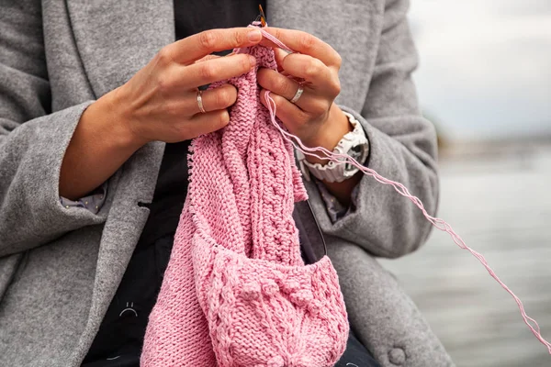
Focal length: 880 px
Give me the depth of the silver watch at (343,147).
A) 782 mm B) 394 mm
A
What's the overall length of the silver watch at (343,147)?
A) 124 mm B) 35 mm C) 234 mm D) 66 mm
D
